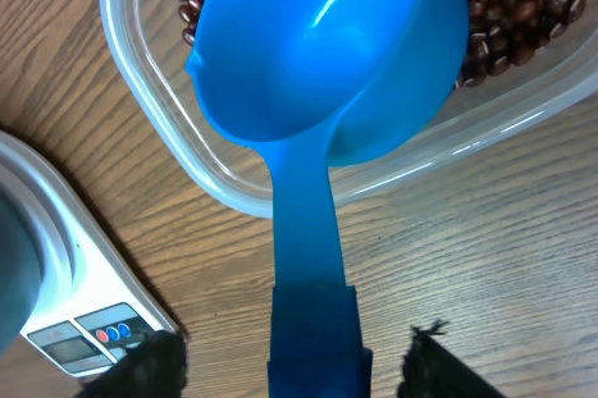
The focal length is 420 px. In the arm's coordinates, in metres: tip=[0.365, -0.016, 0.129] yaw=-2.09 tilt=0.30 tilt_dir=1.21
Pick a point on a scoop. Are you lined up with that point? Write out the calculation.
Scoop: at (327, 55)
Spot straight below the gripper: (299, 353)
Error right in the image ≈ -0.017 m (as if seen from straight overhead; perspective puts the point's pixel right of the landing spot)
Error up in the image ≈ 0.052 m
Image right, in the arm's axes = (cos(yaw), sin(yaw)) = (cos(-2.09), sin(-2.09)) = (-0.496, -0.868)
Image up, in the arm's axes = (-sin(yaw), cos(yaw)) = (0.868, -0.496)
Move = error right × image right + error up × image up = -0.017 × (-0.496, -0.868) + 0.052 × (0.868, -0.496) = (0.054, -0.011) m
Target = tip + move = (0.365, -0.016) + (0.054, -0.011) = (0.419, -0.027) m
Distance to move = √(0.054² + (-0.011)²) = 0.055 m
Lined up (within 0.02 m)? 0.055 ≥ 0.02, so no
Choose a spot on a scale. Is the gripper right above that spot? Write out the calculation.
Scale: at (96, 312)
Spot straight below the gripper: (299, 353)
Error right in the image ≈ -0.195 m
Error up in the image ≈ -0.143 m (as if seen from straight overhead; perspective puts the point's pixel above the landing spot)
Image right, in the arm's axes = (cos(yaw), sin(yaw)) = (cos(-2.09), sin(-2.09)) = (-0.496, -0.868)
Image up, in the arm's axes = (-sin(yaw), cos(yaw)) = (0.868, -0.496)
Move = error right × image right + error up × image up = -0.195 × (-0.496, -0.868) + (-0.143) × (0.868, -0.496) = (-0.027, 0.240) m
Target = tip + move = (0.365, -0.016) + (-0.027, 0.240) = (0.338, 0.224) m
Distance to move = √((-0.027)² + 0.240²) = 0.242 m
Lined up (within 0.02 m)? 0.242 ≥ 0.02, so no
